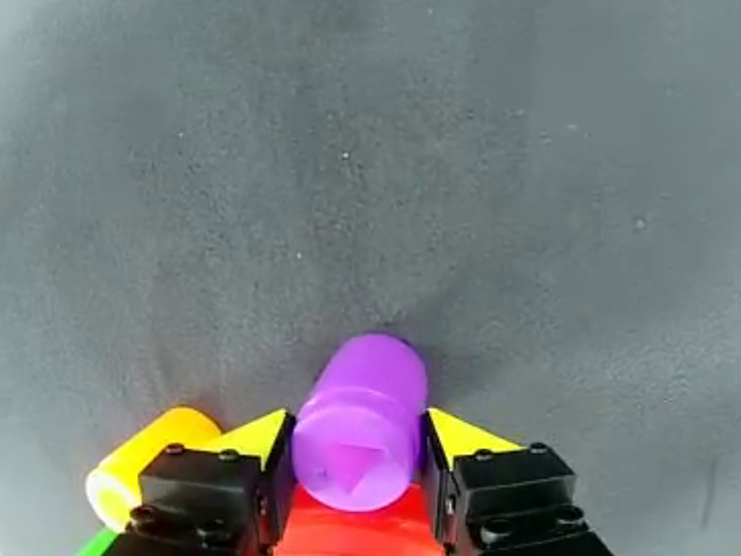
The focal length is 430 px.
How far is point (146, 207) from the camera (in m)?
0.15
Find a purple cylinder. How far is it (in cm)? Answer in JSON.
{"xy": [359, 417], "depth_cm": 8.6}
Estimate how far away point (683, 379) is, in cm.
12.2
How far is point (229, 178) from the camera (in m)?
0.14
